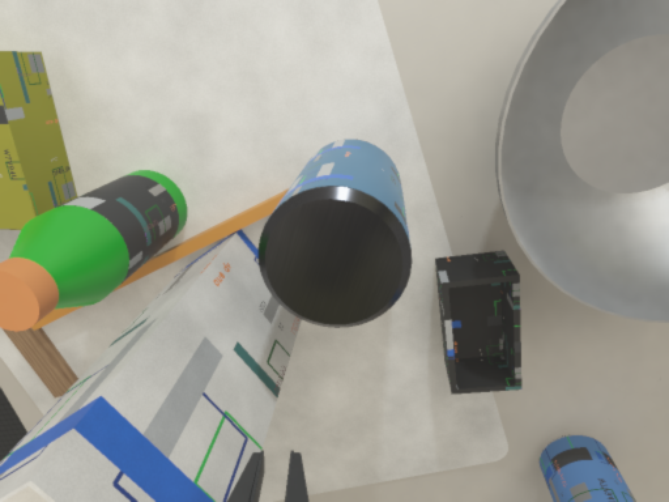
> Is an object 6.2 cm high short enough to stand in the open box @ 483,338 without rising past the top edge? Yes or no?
No.
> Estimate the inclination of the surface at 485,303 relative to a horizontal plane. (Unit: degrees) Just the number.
0
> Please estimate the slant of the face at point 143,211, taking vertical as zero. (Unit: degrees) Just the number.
0
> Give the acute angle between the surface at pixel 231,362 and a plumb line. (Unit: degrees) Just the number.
0
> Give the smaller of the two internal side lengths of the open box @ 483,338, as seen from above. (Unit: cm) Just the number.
3.8
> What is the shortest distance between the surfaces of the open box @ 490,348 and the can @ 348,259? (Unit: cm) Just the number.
4.3
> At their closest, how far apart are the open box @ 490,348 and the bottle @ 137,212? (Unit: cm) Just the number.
17.6
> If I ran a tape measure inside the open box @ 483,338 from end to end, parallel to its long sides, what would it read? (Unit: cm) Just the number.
7.8
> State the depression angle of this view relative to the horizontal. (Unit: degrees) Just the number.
66
